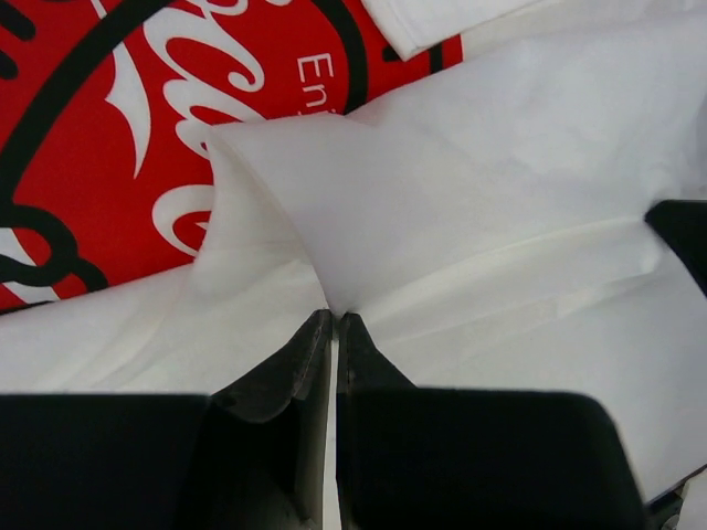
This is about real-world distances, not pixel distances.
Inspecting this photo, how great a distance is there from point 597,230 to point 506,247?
53 mm

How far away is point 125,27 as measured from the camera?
133mm

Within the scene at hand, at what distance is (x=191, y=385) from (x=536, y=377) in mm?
213

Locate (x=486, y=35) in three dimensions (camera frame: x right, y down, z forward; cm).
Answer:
(5.9, -10.0, 18.1)

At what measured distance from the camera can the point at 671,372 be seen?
0.342 meters

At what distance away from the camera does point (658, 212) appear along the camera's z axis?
20.7 cm

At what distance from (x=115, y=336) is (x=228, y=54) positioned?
0.109m

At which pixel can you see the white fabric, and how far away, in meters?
[365,210], 0.161 meters

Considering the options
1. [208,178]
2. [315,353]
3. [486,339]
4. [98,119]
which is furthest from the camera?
[486,339]

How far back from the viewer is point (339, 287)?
16.3 cm

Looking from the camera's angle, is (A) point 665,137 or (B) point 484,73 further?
(A) point 665,137

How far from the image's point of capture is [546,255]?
0.202 meters

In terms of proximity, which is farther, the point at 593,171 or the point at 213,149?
the point at 593,171

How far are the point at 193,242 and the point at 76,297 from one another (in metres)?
0.045

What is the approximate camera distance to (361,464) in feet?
0.100

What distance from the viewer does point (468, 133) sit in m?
0.169

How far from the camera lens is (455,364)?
242 millimetres

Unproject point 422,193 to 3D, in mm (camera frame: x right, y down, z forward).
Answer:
(29, -30, 168)
